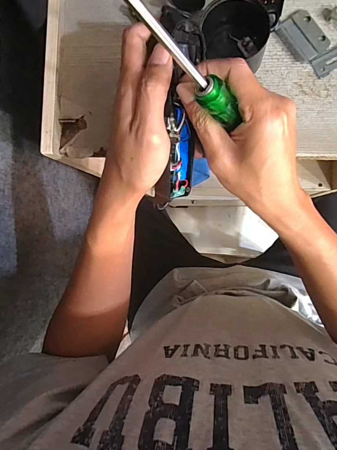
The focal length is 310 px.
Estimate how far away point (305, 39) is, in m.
0.299
